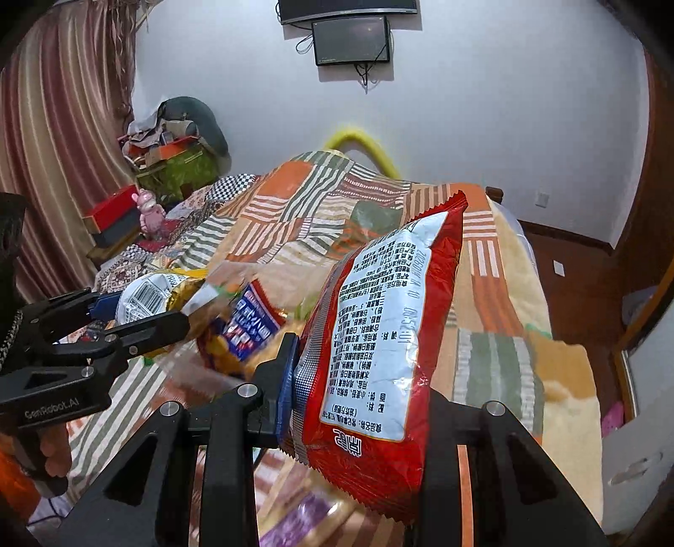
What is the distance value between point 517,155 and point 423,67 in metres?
0.740

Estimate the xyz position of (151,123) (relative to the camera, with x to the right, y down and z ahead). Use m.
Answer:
(-1.219, -1.071, 1.223)

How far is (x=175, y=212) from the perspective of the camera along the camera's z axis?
1019mm

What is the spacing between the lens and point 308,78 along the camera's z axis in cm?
114.9

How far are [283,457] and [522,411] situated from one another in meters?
0.216

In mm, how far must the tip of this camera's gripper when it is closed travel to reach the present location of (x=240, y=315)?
143

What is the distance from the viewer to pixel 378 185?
0.733 metres

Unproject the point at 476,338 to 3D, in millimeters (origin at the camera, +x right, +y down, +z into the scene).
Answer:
(158, 63, 244)

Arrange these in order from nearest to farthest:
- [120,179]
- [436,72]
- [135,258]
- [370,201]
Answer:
[370,201] < [135,258] < [436,72] < [120,179]

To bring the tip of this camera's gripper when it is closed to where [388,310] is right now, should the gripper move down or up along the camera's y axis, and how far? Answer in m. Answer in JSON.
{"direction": "up", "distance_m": 0.028}

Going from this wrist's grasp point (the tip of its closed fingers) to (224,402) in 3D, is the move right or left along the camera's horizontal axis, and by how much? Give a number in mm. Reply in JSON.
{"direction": "left", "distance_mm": 33}

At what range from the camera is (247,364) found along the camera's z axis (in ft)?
0.726

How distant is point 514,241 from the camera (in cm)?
43.6

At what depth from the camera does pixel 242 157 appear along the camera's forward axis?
159.1 cm

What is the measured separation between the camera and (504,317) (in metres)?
0.281

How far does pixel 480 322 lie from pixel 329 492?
0.241 meters

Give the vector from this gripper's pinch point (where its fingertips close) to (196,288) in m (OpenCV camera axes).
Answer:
(-0.077, -0.032, 0.007)

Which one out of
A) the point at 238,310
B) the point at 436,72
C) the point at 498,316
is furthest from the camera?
the point at 436,72

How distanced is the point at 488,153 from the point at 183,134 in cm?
188.0

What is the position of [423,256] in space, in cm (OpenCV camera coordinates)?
(3.1, -0.8, 8.1)

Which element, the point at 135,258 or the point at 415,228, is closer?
the point at 415,228

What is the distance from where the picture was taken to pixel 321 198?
24.40 inches

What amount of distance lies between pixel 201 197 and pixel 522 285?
1226 millimetres

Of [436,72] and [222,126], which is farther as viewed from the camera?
[222,126]

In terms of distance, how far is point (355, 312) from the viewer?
0.084 m

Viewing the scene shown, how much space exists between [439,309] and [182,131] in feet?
6.081

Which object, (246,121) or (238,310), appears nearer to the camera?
(238,310)
